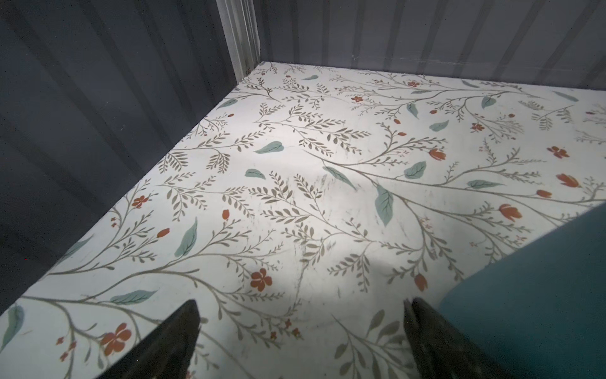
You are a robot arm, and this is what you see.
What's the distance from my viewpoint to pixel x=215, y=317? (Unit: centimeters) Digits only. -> 13.4
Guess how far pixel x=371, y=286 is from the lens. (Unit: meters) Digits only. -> 0.141
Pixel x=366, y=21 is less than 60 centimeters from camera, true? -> yes
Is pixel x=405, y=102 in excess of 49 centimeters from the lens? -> no
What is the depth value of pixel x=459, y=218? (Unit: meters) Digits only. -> 0.171
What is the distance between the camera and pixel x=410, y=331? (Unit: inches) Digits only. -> 3.6
